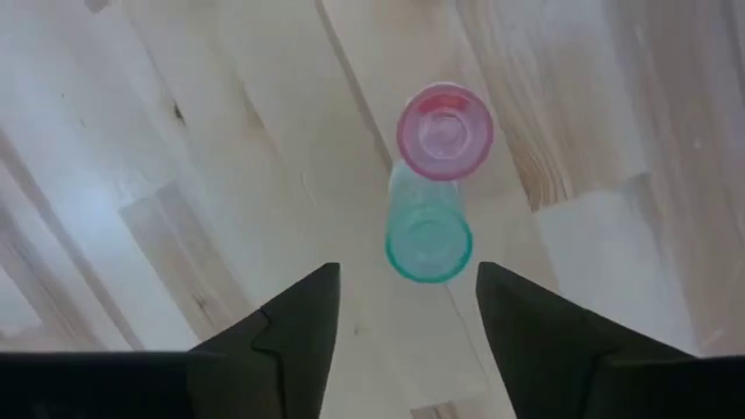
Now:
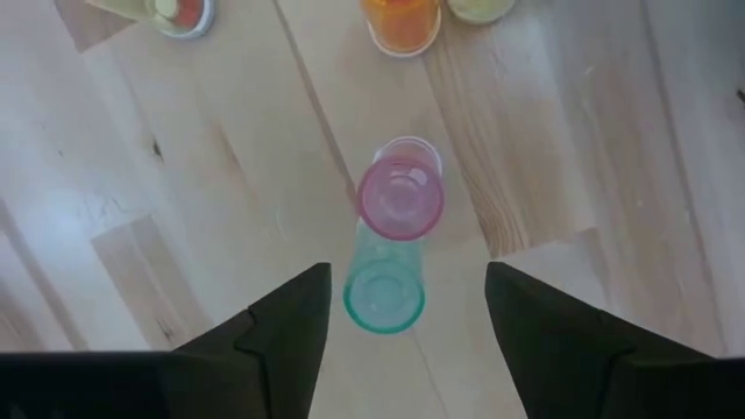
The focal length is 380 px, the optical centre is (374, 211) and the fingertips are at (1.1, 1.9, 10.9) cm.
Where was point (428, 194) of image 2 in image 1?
[474, 128]
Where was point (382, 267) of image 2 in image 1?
[425, 212]
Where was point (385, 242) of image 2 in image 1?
[427, 186]
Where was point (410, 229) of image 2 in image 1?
[456, 167]
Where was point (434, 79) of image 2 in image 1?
[467, 18]
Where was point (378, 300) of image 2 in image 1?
[423, 247]
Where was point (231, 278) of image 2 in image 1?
[262, 247]
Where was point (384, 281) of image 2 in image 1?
[428, 225]
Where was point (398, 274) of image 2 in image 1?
[443, 217]
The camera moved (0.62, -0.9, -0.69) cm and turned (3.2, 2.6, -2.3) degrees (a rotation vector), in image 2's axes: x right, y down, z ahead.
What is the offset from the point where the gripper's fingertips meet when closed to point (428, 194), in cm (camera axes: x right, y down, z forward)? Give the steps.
Match in image 1: (474, 128)
Lens distortion: small
Corrected for the turn = (474, 128) rotated by (-3.2, -2.6, 2.3) degrees = (458, 154)
Disparity in y = 154 - 194 = -40 px
Pixels from centre = 154 - 211 = -57 px
Depth = (focal length * move down - pixels from centre * move ahead) / disparity = (380 * (-0.9) - (-57) * (-0.69)) / (-40) = (-342 - 39.33) / (-40) = -381.33 / (-40) = 9.5 cm
Right of the camera = (x - centre x) * depth / focal length = (428 - 374) * 9.5 / 380 = 1.4 cm
Down from the camera = (y - centre y) * depth / focal length = (194 - 211) * 9.5 / 380 = -0.4 cm
From the fingertips = (right, down, depth) - fingertips = (1.4, -0.4, 9.5) - (1.1, 1.9, 10.9) = (0.3, -2.3, -1.4) cm
Between the fingers? no
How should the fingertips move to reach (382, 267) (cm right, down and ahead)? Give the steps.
Match in image 1: (425, 212)
Lens distortion: small
Corrected for the turn = (425, 212) rotated by (-3.2, -2.6, 2.3) degrees = (407, 235)
Disparity in y = 235 - 267 = -32 px
Pixels from centre = 235 - 211 = 24 px
Depth = (focal length * move down - pixels from centre * move ahead) / disparity = (380 * (-0.9) - 24 * (-0.69)) / (-32) = (-342 - (-16.56)) / (-32) = -325.44 / (-32) = 10.2 cm
Right of the camera = (x - centre x) * depth / focal length = (382 - 374) * 10.2 / 380 = 0.2 cm
Down from the camera = (y - centre y) * depth / focal length = (267 - 211) * 10.2 / 380 = 1.5 cm
From the fingertips = (right, down, depth) - fingertips = (0.2, 1.5, 10.2) - (1.1, 1.9, 10.9) = (-0.9, -0.4, -0.7) cm
Between the fingers? yes
